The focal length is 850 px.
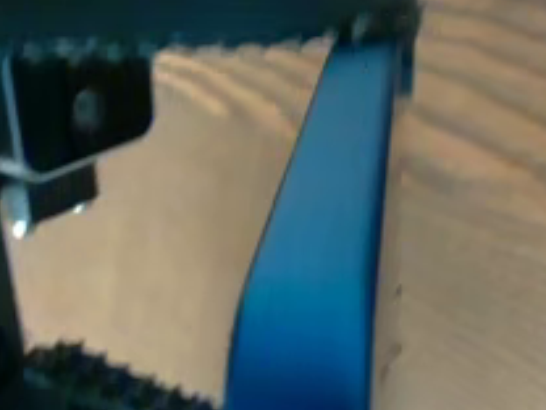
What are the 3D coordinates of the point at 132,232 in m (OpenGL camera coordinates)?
(-0.078, -0.017, -0.492)

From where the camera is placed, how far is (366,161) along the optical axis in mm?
66

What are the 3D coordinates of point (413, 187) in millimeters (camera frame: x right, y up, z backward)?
(51, 6, -306)

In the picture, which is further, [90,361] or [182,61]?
[182,61]

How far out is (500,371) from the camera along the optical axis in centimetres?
26.1

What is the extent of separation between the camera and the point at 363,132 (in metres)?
0.072

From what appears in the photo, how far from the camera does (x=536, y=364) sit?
0.250m

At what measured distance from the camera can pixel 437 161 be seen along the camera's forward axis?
299 mm

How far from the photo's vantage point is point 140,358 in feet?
1.533

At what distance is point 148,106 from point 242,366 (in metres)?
0.170

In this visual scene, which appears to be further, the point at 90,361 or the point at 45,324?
the point at 45,324

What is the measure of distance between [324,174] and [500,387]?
0.706 feet

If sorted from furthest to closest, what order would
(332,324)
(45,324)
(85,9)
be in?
1. (45,324)
2. (85,9)
3. (332,324)

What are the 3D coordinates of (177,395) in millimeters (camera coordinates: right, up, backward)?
(-18, -36, -160)

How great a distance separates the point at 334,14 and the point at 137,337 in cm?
39.7

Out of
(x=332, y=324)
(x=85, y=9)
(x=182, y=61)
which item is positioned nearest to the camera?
(x=332, y=324)

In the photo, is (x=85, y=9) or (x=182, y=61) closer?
(x=85, y=9)

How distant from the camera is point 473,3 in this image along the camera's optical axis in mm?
294

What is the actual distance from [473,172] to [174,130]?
22.1 cm

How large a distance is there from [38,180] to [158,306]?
275 mm

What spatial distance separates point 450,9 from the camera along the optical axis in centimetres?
30.4

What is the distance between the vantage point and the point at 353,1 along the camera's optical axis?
96mm

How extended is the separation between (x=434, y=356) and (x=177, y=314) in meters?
0.186
